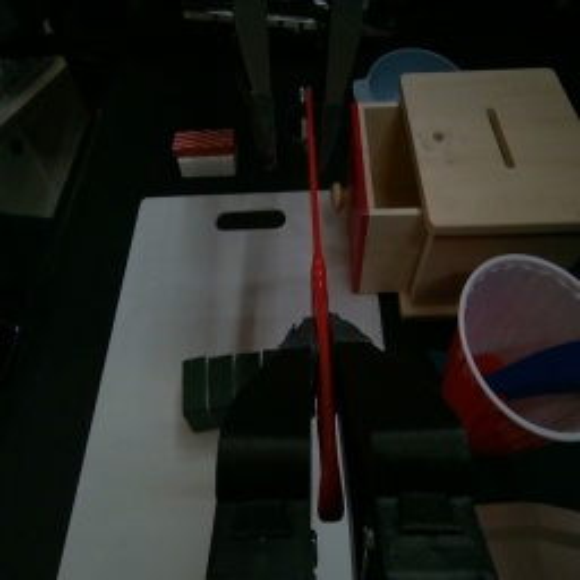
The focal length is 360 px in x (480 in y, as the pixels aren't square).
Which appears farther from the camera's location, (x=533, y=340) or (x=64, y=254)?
(x=64, y=254)

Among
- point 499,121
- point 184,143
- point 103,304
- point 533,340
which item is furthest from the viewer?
point 184,143

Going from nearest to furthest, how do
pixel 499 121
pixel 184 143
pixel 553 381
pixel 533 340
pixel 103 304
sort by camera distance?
1. pixel 553 381
2. pixel 533 340
3. pixel 499 121
4. pixel 103 304
5. pixel 184 143

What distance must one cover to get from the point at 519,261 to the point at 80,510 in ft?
1.236

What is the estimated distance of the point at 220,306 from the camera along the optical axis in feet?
1.204

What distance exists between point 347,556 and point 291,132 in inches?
14.38

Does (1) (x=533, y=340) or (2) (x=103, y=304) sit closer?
(1) (x=533, y=340)

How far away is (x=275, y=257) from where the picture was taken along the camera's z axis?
39.3cm

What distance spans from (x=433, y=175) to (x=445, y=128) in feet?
0.163

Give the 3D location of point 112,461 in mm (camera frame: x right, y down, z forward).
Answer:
(-156, 110, 304)

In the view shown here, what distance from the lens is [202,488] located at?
0.294 meters

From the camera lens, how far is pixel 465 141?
314 mm

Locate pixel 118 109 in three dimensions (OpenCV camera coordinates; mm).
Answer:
(-247, -193, 501)

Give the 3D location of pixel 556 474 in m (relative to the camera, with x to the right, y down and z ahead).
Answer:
(0.225, 0.117, 0.299)

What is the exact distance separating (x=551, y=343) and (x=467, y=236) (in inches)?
3.46

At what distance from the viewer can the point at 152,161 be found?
0.457m

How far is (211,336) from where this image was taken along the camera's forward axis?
1.158ft

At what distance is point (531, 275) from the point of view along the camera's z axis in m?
0.265

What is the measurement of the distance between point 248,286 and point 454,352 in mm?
207

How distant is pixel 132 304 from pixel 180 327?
5.8cm

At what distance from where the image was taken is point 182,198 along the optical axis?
0.430m

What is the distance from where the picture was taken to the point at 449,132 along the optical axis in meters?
0.319

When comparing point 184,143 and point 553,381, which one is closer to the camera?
point 553,381
